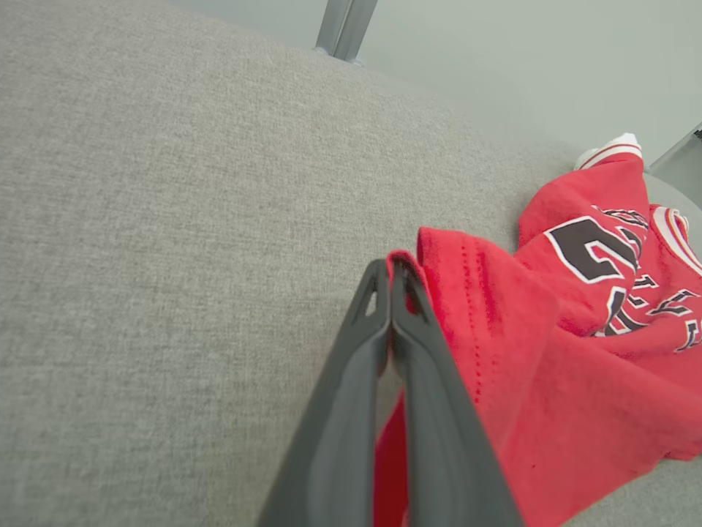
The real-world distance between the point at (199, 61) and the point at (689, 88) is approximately 108.8 centimetres.
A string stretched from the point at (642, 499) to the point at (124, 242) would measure 25.9 centimetres.
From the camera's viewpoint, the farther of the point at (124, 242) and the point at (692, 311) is the point at (692, 311).
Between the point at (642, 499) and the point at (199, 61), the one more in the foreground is the point at (642, 499).
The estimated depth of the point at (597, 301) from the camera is 16.8 centimetres.
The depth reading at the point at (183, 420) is 11.7 centimetres.
